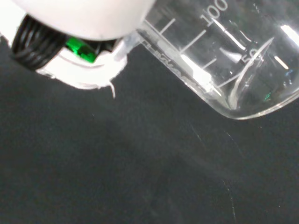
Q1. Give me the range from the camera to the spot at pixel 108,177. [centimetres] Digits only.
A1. 23.0

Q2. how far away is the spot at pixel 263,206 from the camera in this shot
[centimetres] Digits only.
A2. 27.5

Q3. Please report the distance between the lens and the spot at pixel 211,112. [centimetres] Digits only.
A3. 28.3

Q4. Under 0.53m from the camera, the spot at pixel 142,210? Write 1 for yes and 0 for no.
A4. 1

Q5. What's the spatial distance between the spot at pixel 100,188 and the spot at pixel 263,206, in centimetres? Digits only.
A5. 15.8

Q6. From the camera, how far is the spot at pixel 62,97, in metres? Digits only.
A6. 0.234

